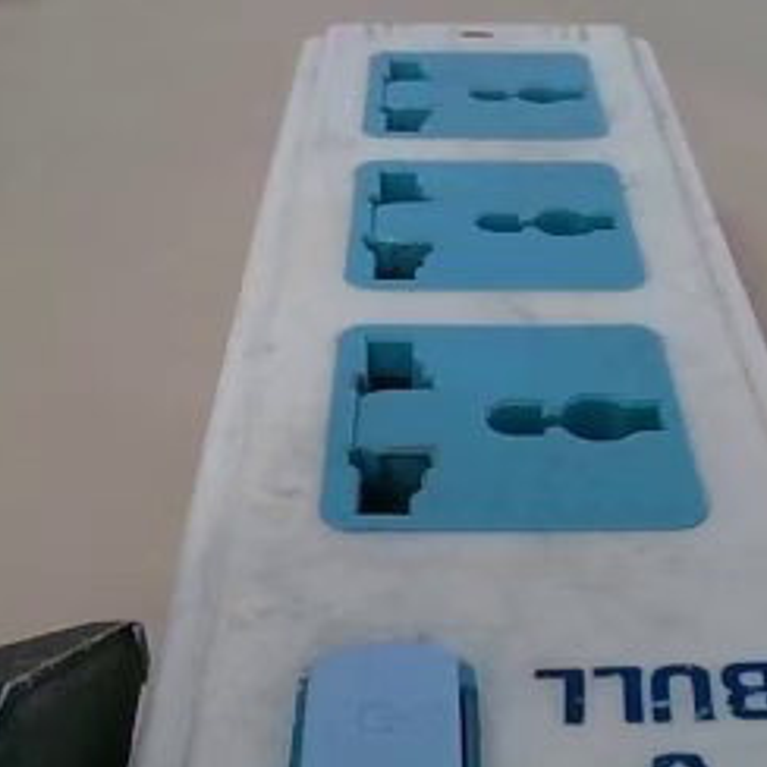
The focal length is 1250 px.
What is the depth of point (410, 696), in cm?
8.1
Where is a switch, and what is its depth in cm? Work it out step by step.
Position in the image: (385, 765)
Endpoints: (293, 762), (466, 762)
Size in pixels = 466 - 293 = 173 px
Real size ~ 1.1 cm
Depth = focal length * real size / size in pixels = 1250 * 1.1 / 173 = 7.9 cm
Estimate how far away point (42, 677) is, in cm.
8.2
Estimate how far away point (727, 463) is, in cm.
10.5
